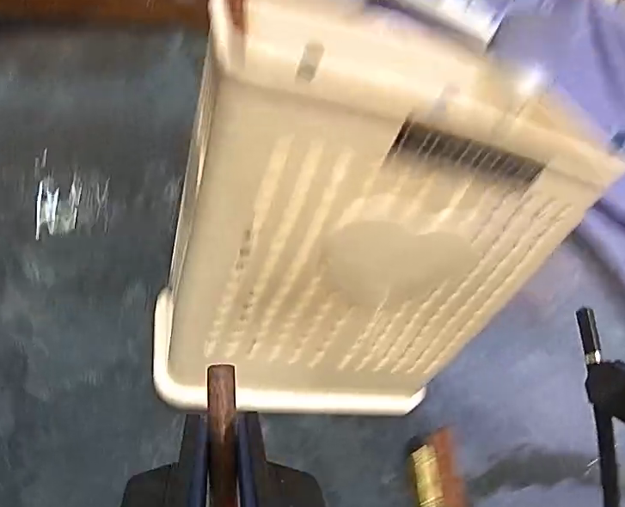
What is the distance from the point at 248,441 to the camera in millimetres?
107

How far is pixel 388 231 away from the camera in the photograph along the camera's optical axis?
16.3 cm

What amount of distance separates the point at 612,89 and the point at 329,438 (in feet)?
2.790

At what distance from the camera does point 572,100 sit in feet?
2.626

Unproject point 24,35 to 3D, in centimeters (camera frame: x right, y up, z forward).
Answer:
(-27.7, 22.6, 43.8)

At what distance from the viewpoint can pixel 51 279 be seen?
0.798 feet

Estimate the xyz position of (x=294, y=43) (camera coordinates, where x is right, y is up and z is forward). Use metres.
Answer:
(-0.005, 0.077, 0.183)

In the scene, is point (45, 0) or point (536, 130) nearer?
point (536, 130)

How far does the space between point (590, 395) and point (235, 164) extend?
171 mm

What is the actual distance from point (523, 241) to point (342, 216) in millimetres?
70

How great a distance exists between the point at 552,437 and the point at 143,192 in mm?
296

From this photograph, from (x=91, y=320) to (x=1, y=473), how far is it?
0.290ft

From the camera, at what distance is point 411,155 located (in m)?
0.143

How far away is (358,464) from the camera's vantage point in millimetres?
229

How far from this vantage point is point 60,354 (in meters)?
0.215

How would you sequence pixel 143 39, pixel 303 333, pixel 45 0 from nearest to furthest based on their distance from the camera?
pixel 303 333 < pixel 143 39 < pixel 45 0

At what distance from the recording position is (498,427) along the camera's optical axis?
0.275 meters

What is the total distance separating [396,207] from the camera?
0.157 metres

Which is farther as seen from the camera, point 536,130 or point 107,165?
point 107,165

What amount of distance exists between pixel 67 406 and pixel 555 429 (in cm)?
27.7

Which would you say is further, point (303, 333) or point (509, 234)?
point (303, 333)

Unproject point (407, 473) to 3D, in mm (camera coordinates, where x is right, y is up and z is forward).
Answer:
(48, -103, 234)

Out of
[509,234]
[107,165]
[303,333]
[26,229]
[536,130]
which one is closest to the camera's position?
[536,130]
